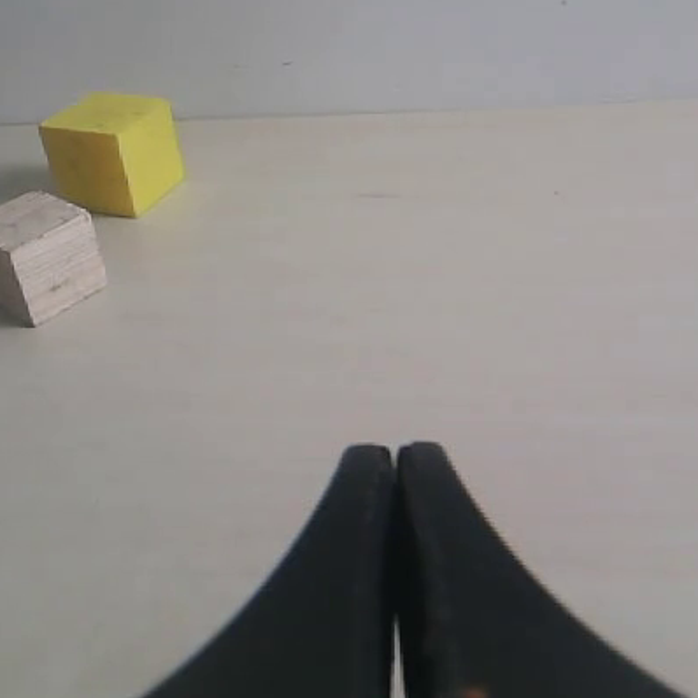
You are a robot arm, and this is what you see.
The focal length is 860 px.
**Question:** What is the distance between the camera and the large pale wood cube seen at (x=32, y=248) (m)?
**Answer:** roughly 0.456 m

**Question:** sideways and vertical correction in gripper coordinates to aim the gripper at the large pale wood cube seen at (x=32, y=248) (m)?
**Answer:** 0.181 m left, then 0.076 m down

